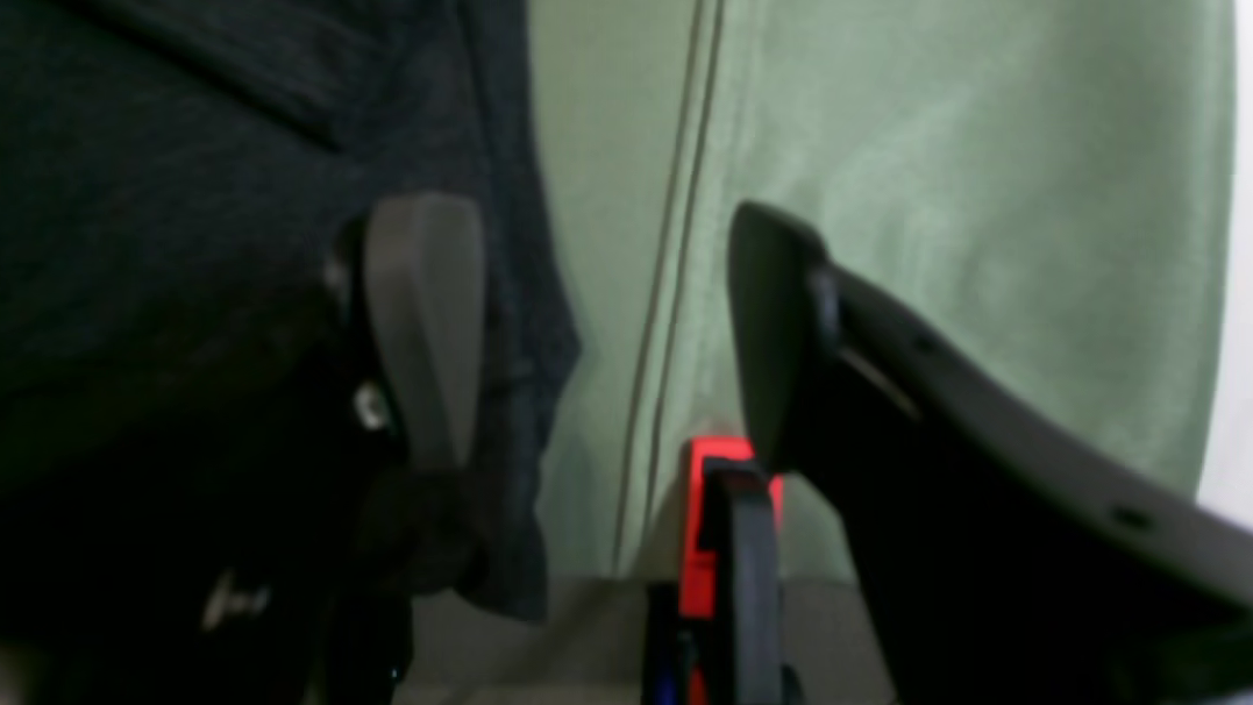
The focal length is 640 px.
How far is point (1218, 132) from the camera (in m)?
0.205
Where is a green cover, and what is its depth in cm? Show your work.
Pixel: (909, 55)
Edges: (556, 227), (1225, 227)
Apparent size = 1225 - 556 = 669 px
True size: about 21.8 cm
Depth = focal length * true size / apparent size = 640 * 21.8 / 669 = 20.9 cm
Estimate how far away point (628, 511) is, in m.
0.199
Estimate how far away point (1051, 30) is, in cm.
20.2
